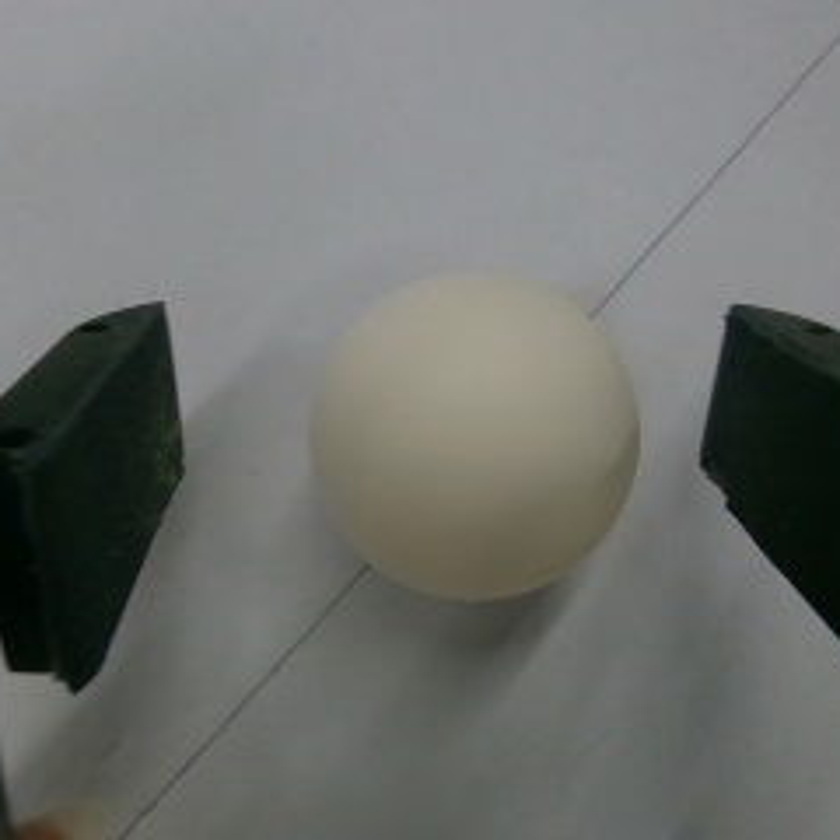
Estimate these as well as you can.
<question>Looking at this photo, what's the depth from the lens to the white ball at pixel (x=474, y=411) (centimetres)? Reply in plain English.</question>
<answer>The depth is 7.7 centimeters.</answer>
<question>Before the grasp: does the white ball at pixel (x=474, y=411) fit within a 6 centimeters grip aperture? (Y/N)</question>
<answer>Y</answer>
